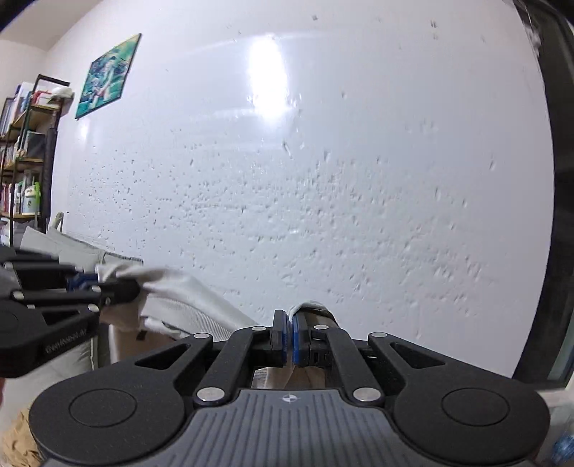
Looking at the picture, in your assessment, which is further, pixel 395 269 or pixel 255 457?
pixel 395 269

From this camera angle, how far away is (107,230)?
3.139ft

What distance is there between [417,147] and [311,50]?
452 millimetres

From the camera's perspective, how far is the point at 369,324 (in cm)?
68.5

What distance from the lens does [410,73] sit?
1.938ft

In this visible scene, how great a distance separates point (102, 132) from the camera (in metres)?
0.956

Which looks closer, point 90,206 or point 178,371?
point 178,371

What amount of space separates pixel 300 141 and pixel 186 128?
42.3 cm

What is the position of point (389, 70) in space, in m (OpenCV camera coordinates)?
(0.280, -0.520, 0.609)

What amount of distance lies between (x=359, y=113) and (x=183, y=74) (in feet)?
2.274

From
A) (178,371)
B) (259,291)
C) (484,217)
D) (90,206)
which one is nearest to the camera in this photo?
(178,371)

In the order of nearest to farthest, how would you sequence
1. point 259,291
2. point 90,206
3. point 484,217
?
point 484,217 < point 259,291 < point 90,206

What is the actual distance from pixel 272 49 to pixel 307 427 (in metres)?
0.961

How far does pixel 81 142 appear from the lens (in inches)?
40.16

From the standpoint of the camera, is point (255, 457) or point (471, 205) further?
point (471, 205)

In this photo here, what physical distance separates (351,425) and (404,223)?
2.175ft

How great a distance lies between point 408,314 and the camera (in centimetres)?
65.4

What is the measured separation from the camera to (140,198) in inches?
34.79

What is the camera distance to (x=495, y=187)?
0.555 meters

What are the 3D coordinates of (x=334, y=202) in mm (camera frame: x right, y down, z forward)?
(110, -127, 689)

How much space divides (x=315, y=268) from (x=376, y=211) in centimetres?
21.9

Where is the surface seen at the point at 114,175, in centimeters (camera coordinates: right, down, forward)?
(-76.5, -32.2, 93.0)

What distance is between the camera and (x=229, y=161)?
768 mm
